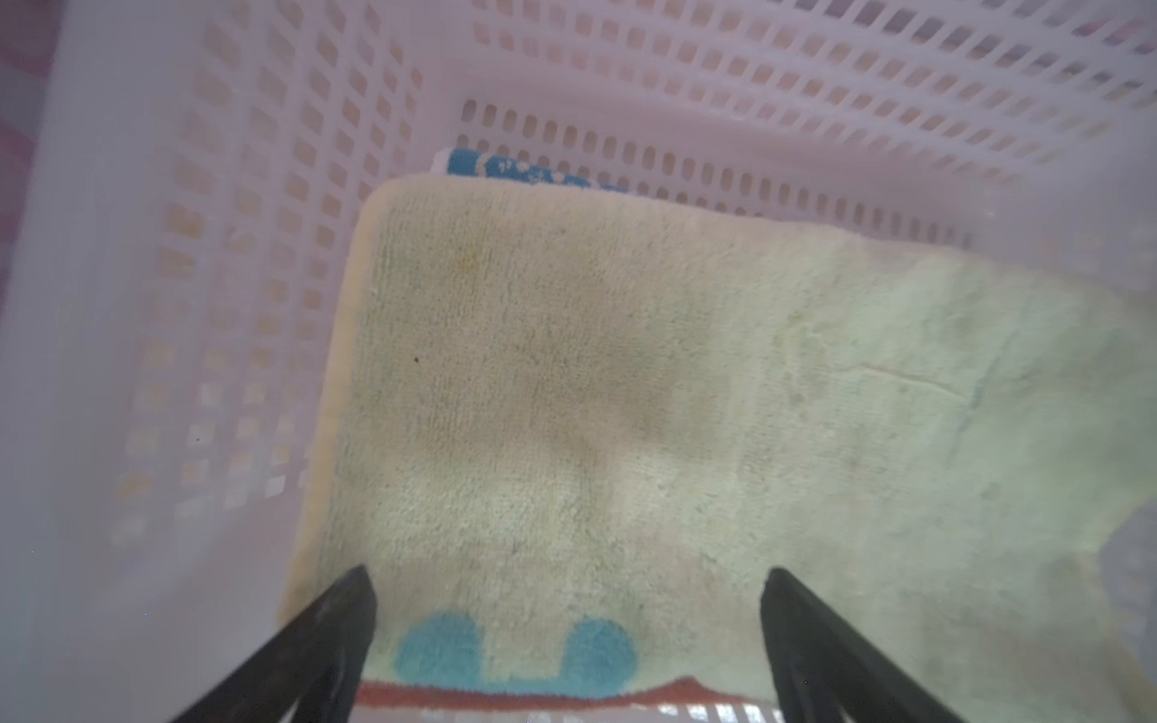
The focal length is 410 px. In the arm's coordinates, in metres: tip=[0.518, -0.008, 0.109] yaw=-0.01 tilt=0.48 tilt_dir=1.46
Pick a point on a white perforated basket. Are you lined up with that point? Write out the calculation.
White perforated basket: pixel (930, 122)
Going straight down, the gripper lands at: (556, 542)
Error right in the image ≈ 0.138 m
Error up in the image ≈ 0.133 m
Image right, in the arm's axes = (cos(yaw), sin(yaw)) = (cos(-0.01), sin(-0.01)) = (1.000, -0.010)
Image up, in the arm's axes = (-sin(yaw), cos(yaw)) = (0.010, 1.000)
Move = error right · image right + error up · image up = 0.138 · (1.000, -0.010) + 0.133 · (0.010, 1.000) = (0.139, 0.132) m
New position = tip + move = (0.518, -0.008) + (0.139, 0.132) = (0.657, 0.124) m
Distance to move = √(0.139² + 0.132²) = 0.192 m
Lined up (within 0.02 m)? 0.192 ≥ 0.02, so no
